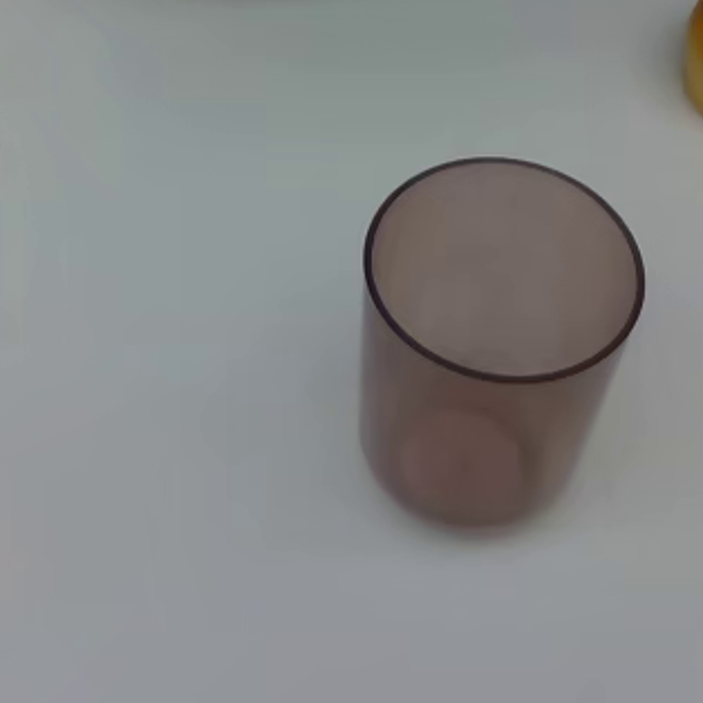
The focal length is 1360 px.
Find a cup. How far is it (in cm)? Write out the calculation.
Location: (500, 339)
Opposite edges: (499, 527), (505, 160)
Span in the image = √((505 − 499)² + (527 − 160)²) = 367 px
Physical span ≈ 10.3 cm
Distance = focal length × physical span / span in the image = 1360 × 10.3 / 367 = 38.2 cm
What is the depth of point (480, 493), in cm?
36.6
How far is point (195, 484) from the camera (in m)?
0.400
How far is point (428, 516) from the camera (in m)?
0.384
